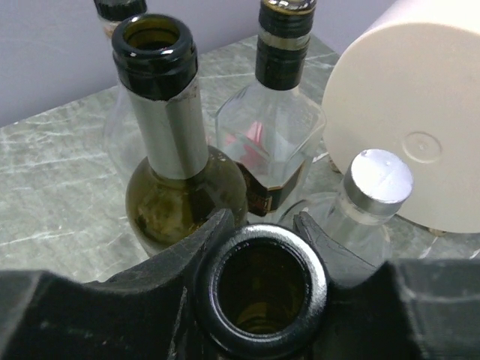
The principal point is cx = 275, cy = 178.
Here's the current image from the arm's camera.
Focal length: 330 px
Express the wine bottle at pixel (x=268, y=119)'s location in a fingertip-centered frame whose axes match the camera (x right, y down, z forward). Units: cm.
0.1, -5.7, 6.1
